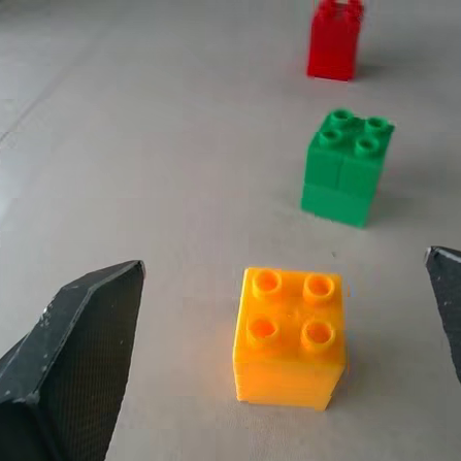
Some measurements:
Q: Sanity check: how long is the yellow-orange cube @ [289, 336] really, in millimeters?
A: roughly 44mm
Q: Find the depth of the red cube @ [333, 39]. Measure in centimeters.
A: roughly 25.3cm
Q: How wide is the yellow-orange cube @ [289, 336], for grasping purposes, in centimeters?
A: roughly 3.0cm
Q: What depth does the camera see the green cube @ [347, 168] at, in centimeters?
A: roughly 16.8cm
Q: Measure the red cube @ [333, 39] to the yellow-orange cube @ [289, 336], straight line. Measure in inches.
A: roughly 8.4in
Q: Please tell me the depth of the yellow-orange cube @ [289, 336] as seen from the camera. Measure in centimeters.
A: roughly 11.3cm
